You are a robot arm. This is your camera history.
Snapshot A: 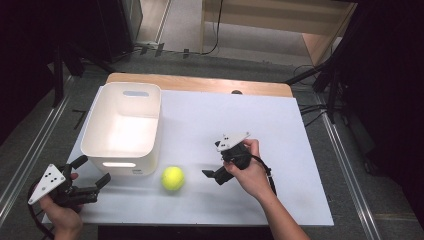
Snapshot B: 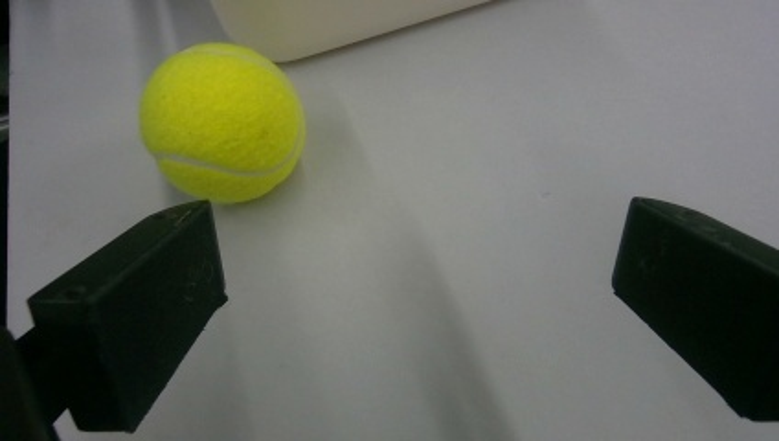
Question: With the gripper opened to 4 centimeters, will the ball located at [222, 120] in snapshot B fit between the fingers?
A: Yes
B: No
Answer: B

